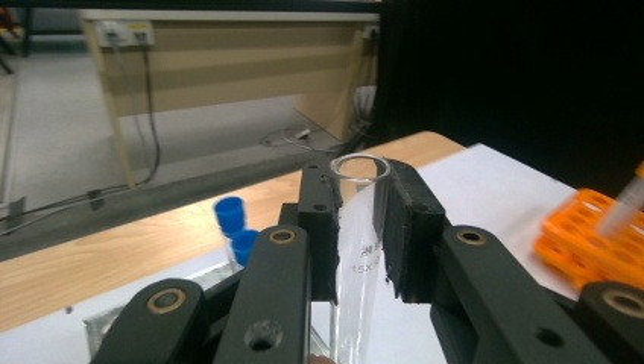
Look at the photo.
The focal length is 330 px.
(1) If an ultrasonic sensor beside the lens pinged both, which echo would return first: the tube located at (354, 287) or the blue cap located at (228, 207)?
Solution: the tube
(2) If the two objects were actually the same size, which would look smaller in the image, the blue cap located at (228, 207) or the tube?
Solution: the blue cap
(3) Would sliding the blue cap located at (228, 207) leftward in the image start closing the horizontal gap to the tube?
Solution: no
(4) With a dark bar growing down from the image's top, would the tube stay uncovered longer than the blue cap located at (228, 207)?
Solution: yes
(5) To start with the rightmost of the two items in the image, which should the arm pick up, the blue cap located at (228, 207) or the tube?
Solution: the tube
